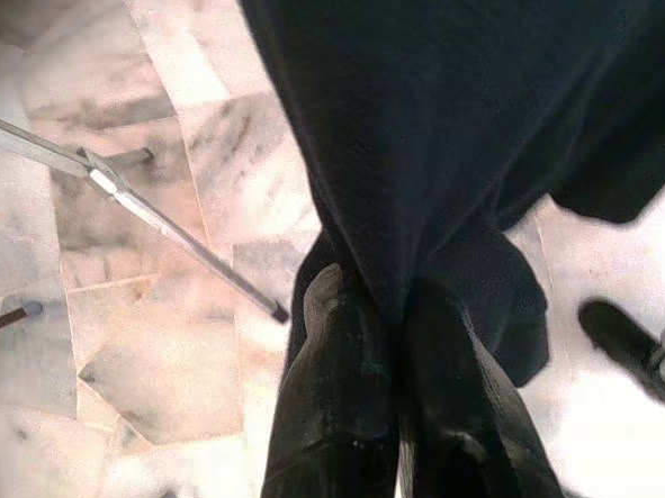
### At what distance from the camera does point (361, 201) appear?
2.6 inches

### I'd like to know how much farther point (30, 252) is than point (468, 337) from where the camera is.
35.2 inches

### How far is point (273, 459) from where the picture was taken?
2.4 inches

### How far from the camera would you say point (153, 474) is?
32.0 inches

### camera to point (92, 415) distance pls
33.8 inches

